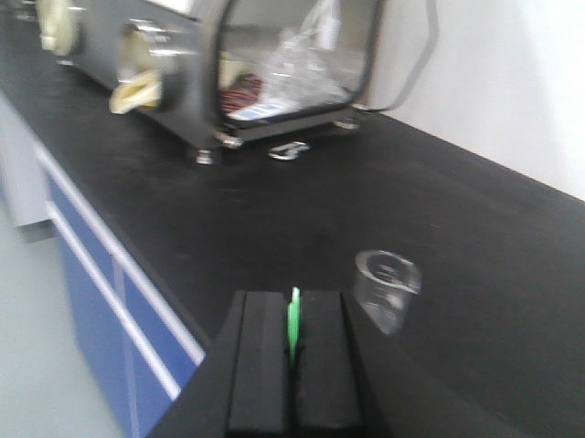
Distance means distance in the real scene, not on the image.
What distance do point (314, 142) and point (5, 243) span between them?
139.0cm

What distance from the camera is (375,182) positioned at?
2.626 feet

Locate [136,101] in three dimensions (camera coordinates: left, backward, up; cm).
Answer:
(25.9, -75.7, 17.0)

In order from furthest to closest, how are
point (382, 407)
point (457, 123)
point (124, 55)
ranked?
point (457, 123) > point (124, 55) > point (382, 407)

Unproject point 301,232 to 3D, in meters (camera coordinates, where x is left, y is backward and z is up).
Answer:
(-0.013, -0.635, -0.041)

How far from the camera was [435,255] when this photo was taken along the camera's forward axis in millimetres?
629

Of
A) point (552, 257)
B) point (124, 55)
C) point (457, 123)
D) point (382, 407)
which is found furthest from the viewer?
point (457, 123)

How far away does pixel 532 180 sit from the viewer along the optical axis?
0.884 meters

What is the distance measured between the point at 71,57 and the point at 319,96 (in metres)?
0.592

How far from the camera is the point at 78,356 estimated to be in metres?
1.312

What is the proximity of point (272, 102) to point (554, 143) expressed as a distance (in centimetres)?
53.9

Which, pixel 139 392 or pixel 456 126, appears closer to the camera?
pixel 139 392

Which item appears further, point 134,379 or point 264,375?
point 134,379

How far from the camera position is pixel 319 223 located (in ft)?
2.173

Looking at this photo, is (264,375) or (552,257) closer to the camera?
(264,375)

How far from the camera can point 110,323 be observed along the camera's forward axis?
88.0 cm

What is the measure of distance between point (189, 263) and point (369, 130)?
0.602 m

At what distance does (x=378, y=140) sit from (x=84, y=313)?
78.5 centimetres

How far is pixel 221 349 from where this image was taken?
9.4 centimetres

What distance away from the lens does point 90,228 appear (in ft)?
2.566

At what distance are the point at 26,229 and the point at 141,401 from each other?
1.222m

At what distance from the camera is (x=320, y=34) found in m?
0.863

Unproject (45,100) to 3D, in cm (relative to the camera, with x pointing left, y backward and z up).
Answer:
(50.9, -93.9, 21.2)
